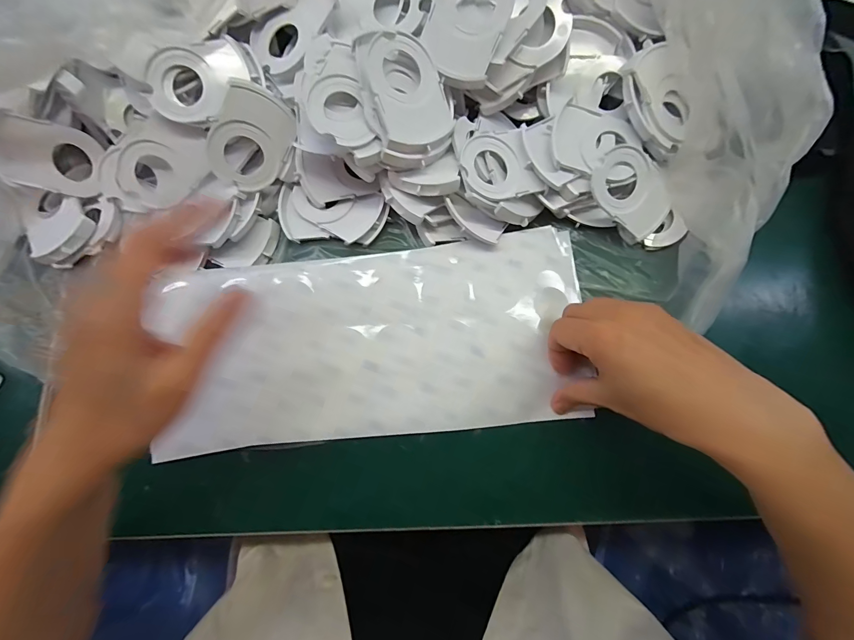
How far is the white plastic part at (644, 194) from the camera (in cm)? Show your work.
Edges: (602, 156), (663, 221)
Actual span ≈ 7.3 cm
Span in the image = √((663 - 602)² + (221 - 156)²) = 89 px
Focal length ≈ 370 px
Depth = focal length · actual span / span in the image = 370 · 7.3 / 89 = 30.3 cm
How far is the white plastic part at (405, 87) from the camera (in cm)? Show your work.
Edges: (388, 31), (426, 158)
Actual span ≈ 9.6 cm
Span in the image = √((426 - 388)² + (158 - 31)²) = 133 px
Depth = focal length · actual span / span in the image = 370 · 9.6 / 133 = 26.7 cm
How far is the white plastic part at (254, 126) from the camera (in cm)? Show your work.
Edges: (272, 93), (233, 183)
Actual span ≈ 8.0 cm
Span in the image = √((272 - 233)² + (183 - 93)²) = 98 px
Depth = focal length · actual span / span in the image = 370 · 8.0 / 98 = 30.2 cm
